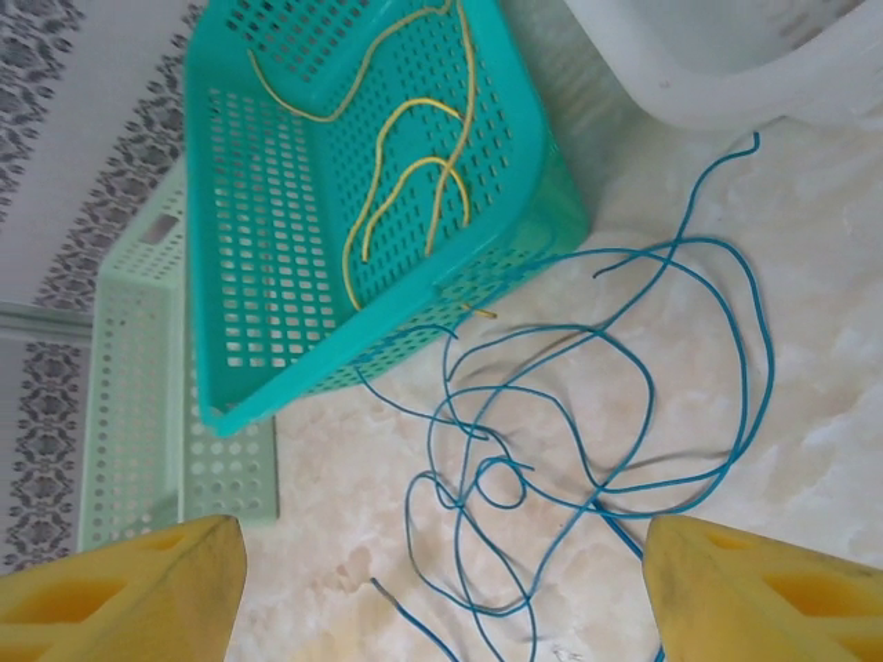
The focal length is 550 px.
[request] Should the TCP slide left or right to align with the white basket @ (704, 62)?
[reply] right
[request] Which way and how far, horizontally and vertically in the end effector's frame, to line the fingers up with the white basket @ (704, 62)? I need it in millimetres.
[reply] right: 71, up: 76
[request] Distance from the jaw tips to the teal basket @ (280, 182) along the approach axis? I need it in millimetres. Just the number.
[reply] 371
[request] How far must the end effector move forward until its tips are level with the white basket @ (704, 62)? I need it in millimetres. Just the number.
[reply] 95
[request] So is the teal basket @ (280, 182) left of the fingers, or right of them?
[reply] left
